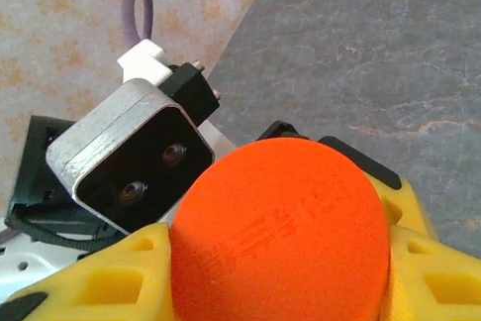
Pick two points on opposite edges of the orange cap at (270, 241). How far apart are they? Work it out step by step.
Actual size ≈ 4.5 cm
Endpoints: (171, 241), (388, 241)
Size in pixels = 388 - 171 = 217 px
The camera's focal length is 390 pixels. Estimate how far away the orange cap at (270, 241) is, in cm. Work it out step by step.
Distance from the camera = focal length · actual size / size in pixels = 390 · 4.5 / 217 = 8.1 cm
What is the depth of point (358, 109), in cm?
50.4
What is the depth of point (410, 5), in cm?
51.8
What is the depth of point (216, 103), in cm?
15.6
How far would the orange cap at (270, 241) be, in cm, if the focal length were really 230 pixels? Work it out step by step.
Distance from the camera = focal length · actual size / size in pixels = 230 · 4.5 / 217 = 4.8 cm
